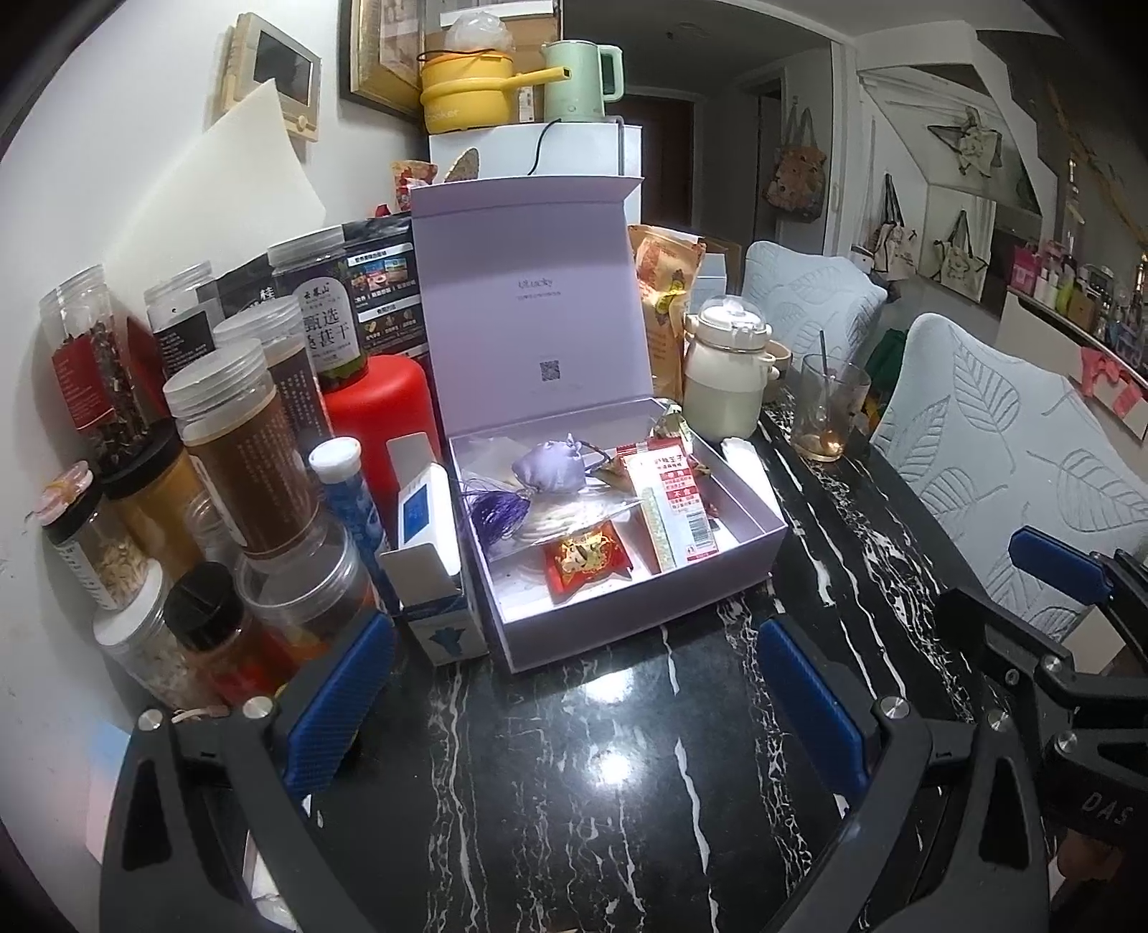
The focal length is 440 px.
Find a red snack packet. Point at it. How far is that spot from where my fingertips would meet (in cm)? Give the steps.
Where the fingertips would meet: at (570, 600), depth ≈ 13.1 cm
Red snack packet: at (580, 558), depth ≈ 32.5 cm
Forward = object depth − fingertip depth = 32.5 − 13.1 = 19.4 cm
Right of the fingertips ≈ 0.7 cm
Down from the fingertips ≈ 2.0 cm
Straight-line distance = √(forward² + right² + down²) = √(19.4² + 0.7² + 2.0²) = 19.5 cm
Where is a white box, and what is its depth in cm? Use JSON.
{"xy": [528, 280], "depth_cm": 39.5}
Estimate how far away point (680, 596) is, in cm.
29.6
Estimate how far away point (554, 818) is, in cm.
20.0
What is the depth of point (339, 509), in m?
0.244
